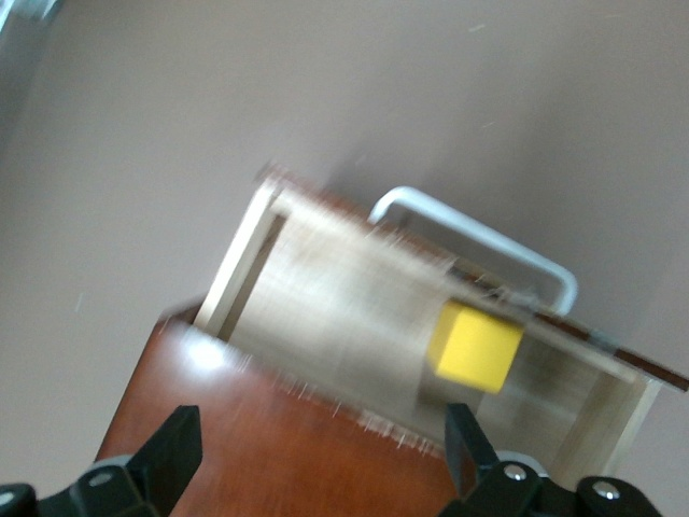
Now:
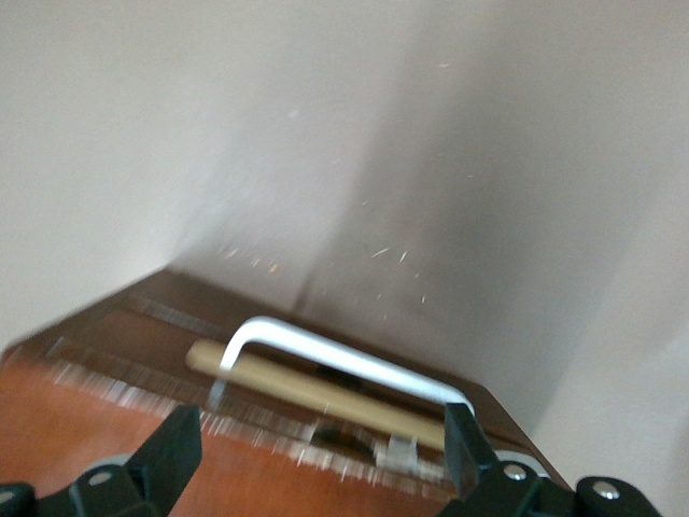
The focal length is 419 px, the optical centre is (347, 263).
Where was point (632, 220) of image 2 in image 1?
[660, 264]
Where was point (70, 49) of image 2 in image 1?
[193, 100]
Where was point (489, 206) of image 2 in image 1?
[526, 243]
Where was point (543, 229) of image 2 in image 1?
[575, 267]
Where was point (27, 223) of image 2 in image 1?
[140, 234]
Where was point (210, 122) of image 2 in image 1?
[294, 160]
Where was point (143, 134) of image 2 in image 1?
[240, 167]
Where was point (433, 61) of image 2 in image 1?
[482, 120]
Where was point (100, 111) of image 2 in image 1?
[208, 148]
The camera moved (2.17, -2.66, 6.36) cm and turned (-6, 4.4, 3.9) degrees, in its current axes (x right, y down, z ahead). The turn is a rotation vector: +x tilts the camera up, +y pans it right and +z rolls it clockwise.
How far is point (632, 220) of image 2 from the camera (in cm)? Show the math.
Same point in image 1: (660, 264)
Lens distortion: small
With the camera's turn undone = (660, 264) rotated by (6, -4.4, -3.9) degrees = (613, 202)
Shift in x = 613 - 632 = -19 px
Pixels from centre = 613 - 347 = 266 px
Depth = (focal length × move right - pixels from centre × move ahead) / shift = (419 × 2.17 - 266 × 6.36) / (-19) = (909.23 - 1691.76) / (-19) = -782.53 / (-19) = 41.2 cm
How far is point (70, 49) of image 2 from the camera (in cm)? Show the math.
Same point in image 1: (193, 100)
Lens distortion: small
With the camera's turn undone = (193, 100) rotated by (6, -4.4, -3.9) degrees = (133, 54)
Shift in x = 133 - 70 = 63 px
Pixels from centre = 133 - 347 = -214 px
Depth = (focal length × move right - pixels from centre × move ahead) / shift = (419 × 2.17 - (-214) × 6.36) / 63 = (909.23 - (-1361.04)) / 63 = 2270.27 / 63 = 36.0 cm
